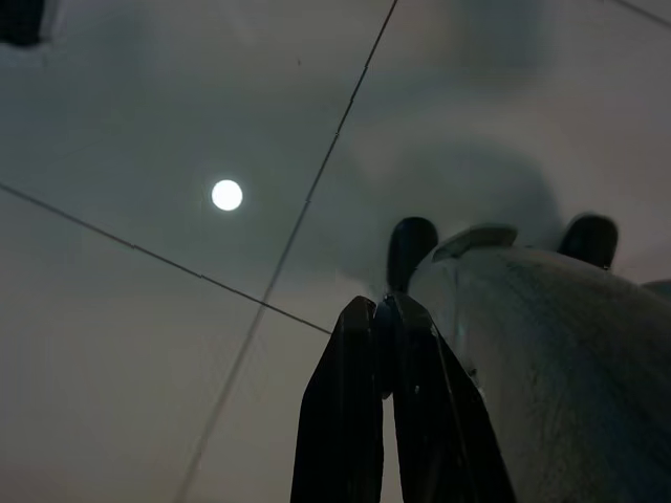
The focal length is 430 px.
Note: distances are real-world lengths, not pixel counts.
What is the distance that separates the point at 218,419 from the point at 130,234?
309mm

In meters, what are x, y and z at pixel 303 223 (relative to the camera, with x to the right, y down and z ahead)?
(-0.053, -0.039, 0.624)

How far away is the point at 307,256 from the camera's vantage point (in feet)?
2.068

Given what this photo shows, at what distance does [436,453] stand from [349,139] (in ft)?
1.869

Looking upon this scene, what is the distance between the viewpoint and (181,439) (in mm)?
656

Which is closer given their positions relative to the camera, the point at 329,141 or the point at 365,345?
the point at 365,345

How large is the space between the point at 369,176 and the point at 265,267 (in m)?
0.201

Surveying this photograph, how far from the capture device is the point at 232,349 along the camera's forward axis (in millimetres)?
642

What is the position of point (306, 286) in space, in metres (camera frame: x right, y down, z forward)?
(-0.049, 0.054, 0.636)

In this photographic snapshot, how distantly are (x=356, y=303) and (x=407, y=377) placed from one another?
2.6 centimetres

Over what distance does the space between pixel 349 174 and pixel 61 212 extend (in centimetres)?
42.9

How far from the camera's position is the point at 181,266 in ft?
2.060

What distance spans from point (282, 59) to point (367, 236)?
0.892 ft

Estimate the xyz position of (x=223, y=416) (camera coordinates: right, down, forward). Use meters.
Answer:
(-0.177, 0.254, 0.652)

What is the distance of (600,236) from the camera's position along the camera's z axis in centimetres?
59.6

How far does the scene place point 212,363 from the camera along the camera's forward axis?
2.112 ft

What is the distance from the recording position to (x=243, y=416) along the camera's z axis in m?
0.653

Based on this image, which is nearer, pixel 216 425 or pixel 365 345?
pixel 365 345

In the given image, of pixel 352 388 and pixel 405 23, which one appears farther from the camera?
pixel 405 23

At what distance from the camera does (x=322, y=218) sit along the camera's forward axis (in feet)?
2.043

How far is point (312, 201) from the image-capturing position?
0.619m
